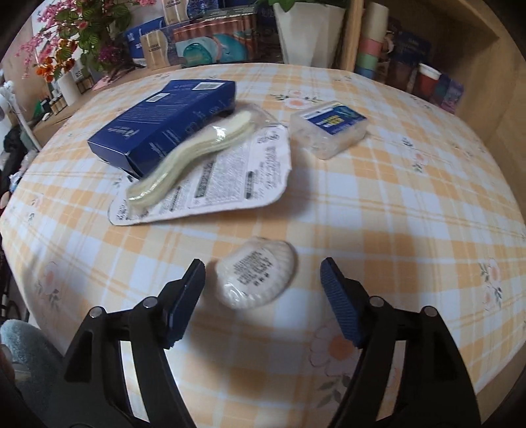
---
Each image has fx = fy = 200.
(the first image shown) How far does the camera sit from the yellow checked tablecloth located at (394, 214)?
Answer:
Its depth is about 14.7 centimetres.
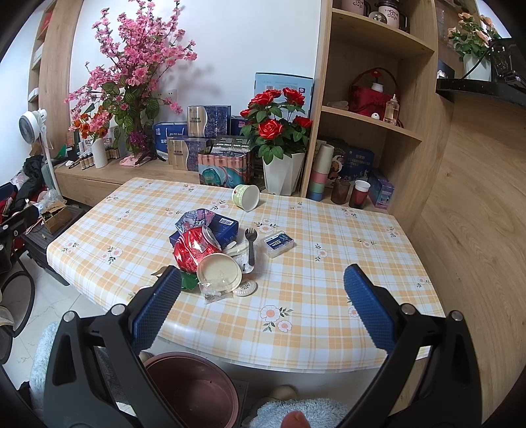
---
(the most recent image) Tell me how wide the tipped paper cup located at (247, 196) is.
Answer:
Around 9.6 centimetres, I'd say.
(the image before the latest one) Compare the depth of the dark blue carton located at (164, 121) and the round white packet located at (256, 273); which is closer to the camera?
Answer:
The round white packet is the nearer one.
